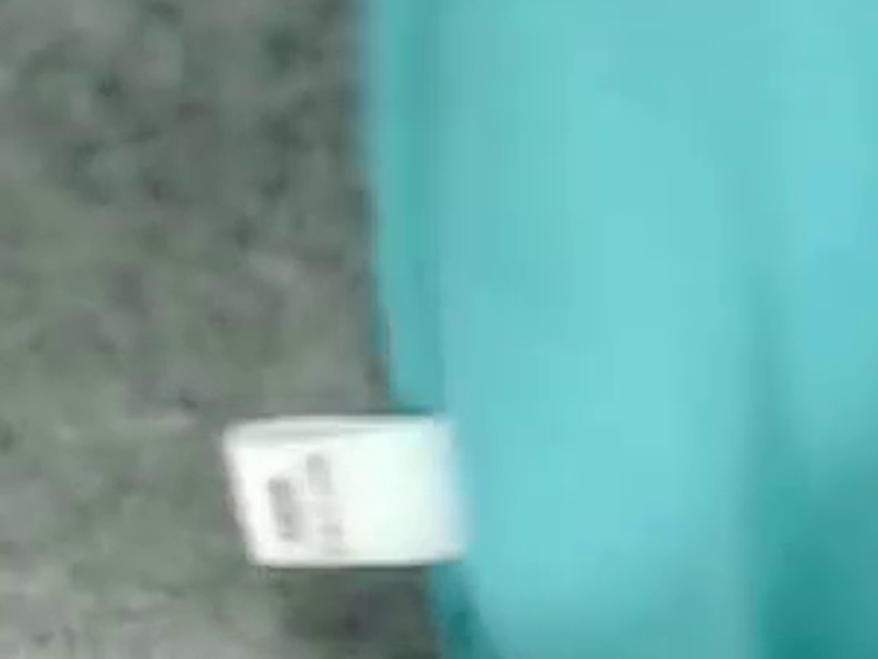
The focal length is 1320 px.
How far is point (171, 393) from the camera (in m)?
0.094
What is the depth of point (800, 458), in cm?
8.9
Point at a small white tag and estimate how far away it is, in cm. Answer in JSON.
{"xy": [343, 493], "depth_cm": 9.9}
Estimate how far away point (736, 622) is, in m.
0.101
